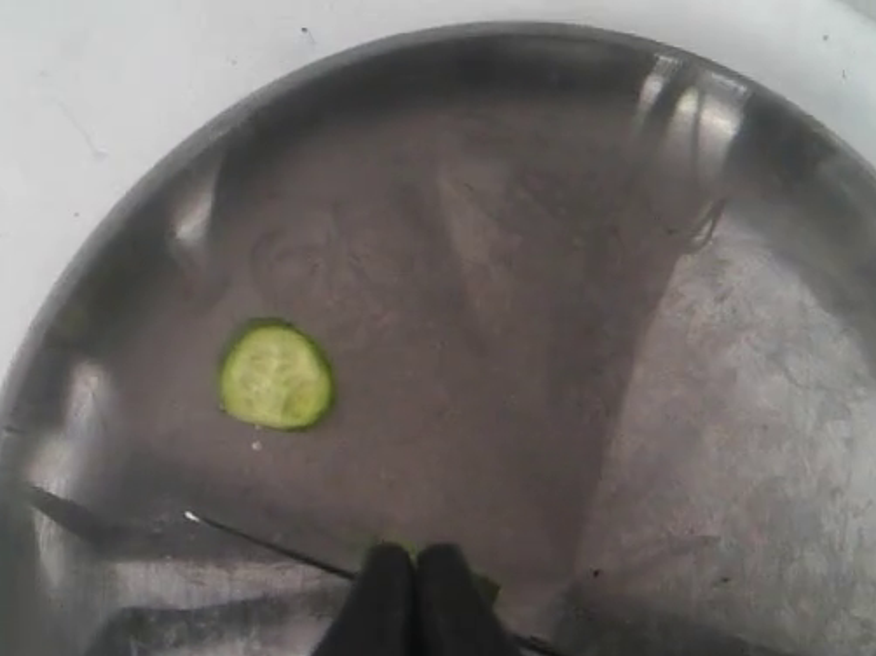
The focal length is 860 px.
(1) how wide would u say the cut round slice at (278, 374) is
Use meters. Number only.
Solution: 0.025
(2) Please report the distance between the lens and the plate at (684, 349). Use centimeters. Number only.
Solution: 22.9
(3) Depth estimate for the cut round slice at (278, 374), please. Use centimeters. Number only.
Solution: 19.6
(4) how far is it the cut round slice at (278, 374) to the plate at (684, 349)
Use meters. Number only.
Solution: 0.109
